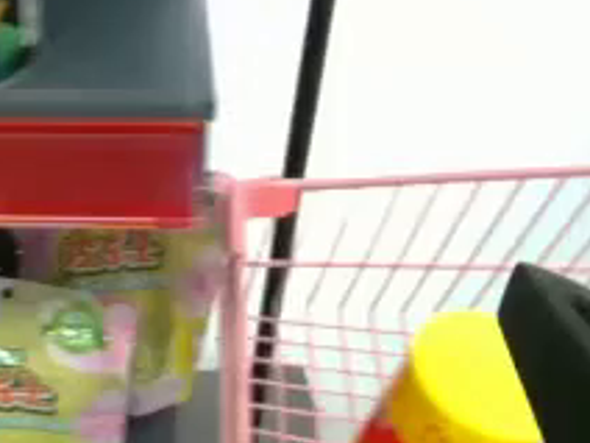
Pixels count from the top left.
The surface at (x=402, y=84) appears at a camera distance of 2.07 m.
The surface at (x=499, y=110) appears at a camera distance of 2.07 m.
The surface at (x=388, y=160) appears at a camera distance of 1.90 m.
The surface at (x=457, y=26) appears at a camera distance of 2.25 m.
